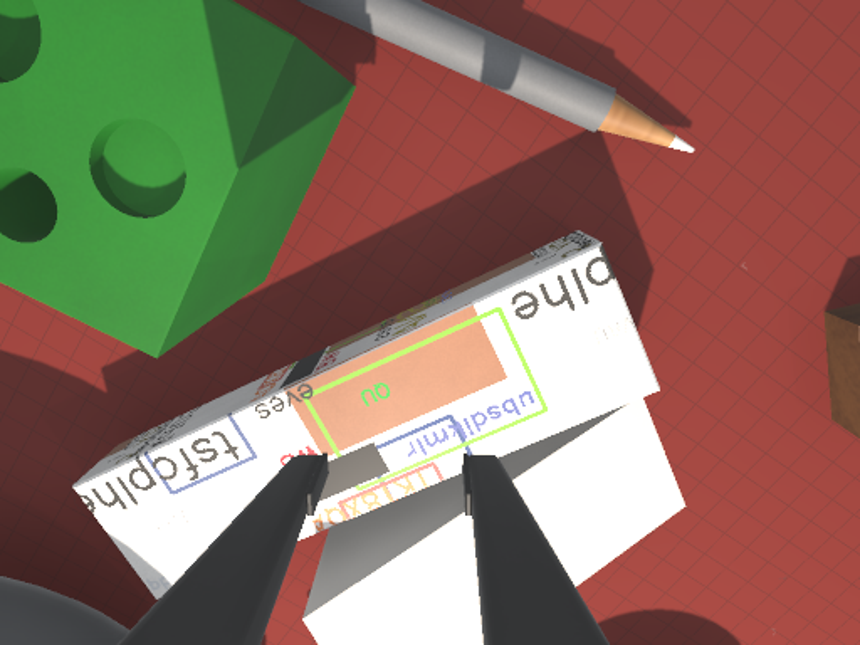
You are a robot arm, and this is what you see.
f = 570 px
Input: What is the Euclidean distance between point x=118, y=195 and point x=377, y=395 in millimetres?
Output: 88 millimetres.
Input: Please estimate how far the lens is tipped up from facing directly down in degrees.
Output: 16°.
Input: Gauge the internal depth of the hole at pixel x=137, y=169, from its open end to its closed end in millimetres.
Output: 4 millimetres.
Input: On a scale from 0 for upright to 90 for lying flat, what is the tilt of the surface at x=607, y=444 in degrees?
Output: 69°.
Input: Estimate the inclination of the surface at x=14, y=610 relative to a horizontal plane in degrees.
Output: 77°.
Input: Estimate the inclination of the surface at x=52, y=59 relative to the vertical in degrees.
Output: 90°.
